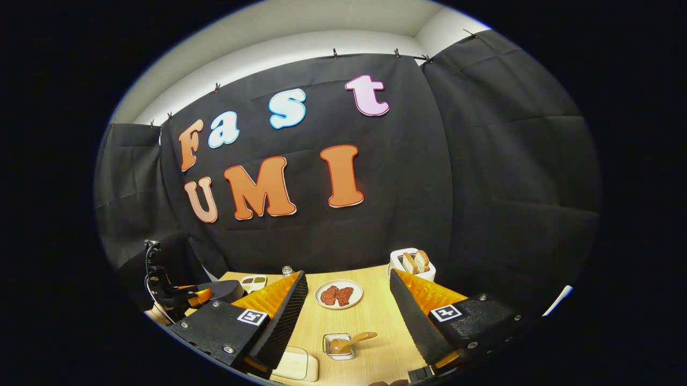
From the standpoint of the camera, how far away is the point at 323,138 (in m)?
0.710

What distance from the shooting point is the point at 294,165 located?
28.67 inches

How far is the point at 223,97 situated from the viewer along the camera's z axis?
2.066ft

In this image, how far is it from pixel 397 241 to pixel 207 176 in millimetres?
1123

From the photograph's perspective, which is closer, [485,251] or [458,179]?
[485,251]

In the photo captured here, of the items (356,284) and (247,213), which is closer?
(356,284)

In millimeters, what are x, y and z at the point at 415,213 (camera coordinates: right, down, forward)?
(340, 92, 792)

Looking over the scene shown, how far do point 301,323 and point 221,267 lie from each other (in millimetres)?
878

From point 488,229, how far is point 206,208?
1.494 meters

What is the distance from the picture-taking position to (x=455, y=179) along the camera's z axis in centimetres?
73.1

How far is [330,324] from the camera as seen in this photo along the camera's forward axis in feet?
1.411

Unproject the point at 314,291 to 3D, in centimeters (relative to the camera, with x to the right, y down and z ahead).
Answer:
(-14.1, 47.3, 64.2)

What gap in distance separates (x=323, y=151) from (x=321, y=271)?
693mm

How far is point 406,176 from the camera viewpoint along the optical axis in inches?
29.70

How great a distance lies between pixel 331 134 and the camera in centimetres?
70.9

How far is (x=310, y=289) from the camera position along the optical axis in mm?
663

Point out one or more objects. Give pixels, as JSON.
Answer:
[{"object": "pale rounded board", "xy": [295, 365]}]

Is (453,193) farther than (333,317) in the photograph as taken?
Yes
